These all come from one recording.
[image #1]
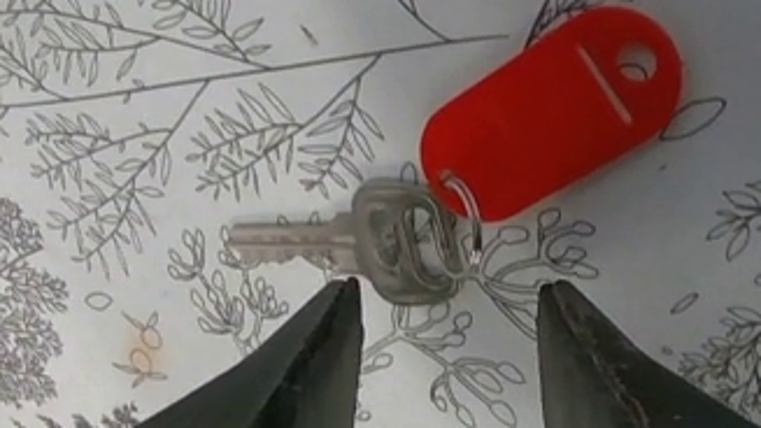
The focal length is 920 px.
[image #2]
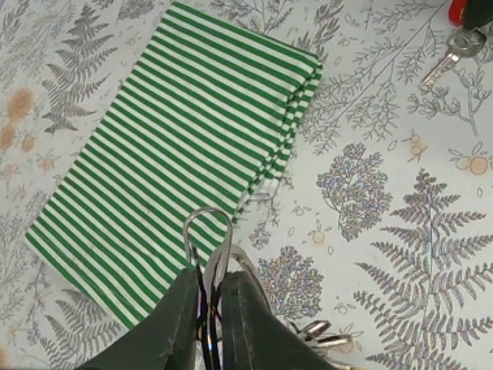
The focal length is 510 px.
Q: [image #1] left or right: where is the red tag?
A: right
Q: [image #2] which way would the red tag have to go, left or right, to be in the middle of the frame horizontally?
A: left
